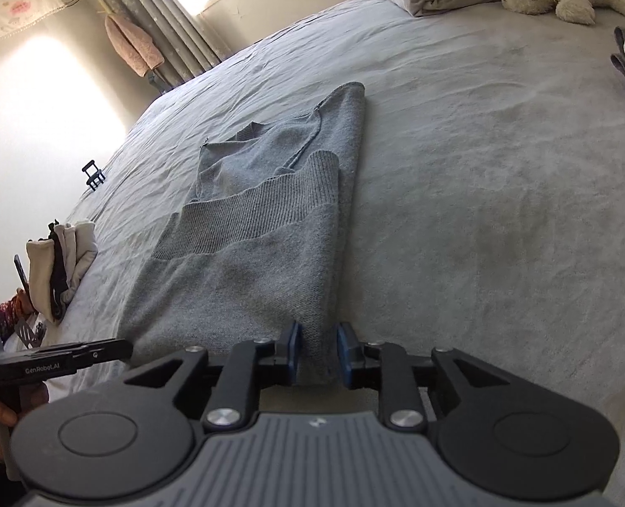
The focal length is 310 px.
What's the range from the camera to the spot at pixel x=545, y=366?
0.11 m
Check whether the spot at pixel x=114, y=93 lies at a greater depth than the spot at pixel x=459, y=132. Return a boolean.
true
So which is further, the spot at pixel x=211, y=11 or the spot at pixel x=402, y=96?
the spot at pixel x=211, y=11
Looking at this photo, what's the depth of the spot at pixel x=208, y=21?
1.98 m
